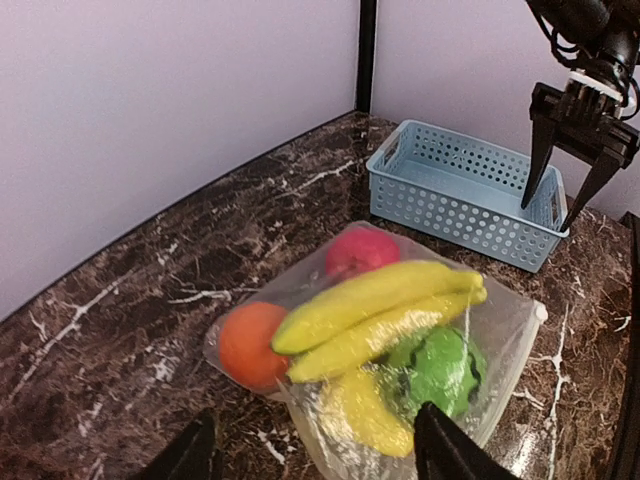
(1) Determine whether the orange ball at (x=252, y=343) is positioned at a distance of less than 200 millimetres from the camera. True or false? Answer "none" if you can't see it.
Solution: false
(2) Which is closer: the spot at (x=380, y=208), the spot at (x=364, y=436)?
Solution: the spot at (x=364, y=436)
(3) How far from the camera would you say the spot at (x=123, y=274) is?
Solution: ~428 millimetres
